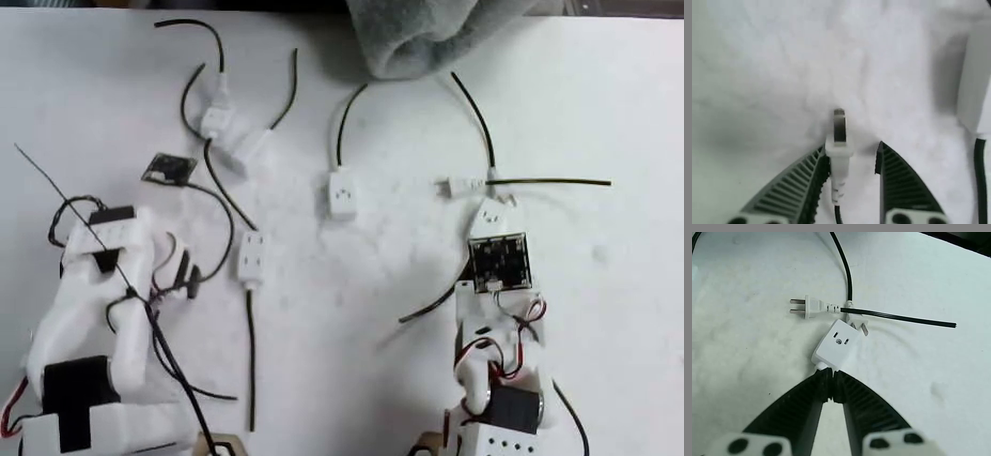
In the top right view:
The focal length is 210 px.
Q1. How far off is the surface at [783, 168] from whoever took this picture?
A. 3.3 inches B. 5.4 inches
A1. B.

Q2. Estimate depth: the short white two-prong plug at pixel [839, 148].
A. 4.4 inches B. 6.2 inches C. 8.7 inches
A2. A.

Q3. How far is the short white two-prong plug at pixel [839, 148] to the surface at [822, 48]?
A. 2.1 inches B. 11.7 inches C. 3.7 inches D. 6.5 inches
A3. A.

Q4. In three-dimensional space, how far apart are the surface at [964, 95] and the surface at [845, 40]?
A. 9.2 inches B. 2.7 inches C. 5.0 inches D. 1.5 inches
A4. B.

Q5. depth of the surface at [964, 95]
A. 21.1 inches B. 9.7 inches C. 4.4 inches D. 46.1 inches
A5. C.

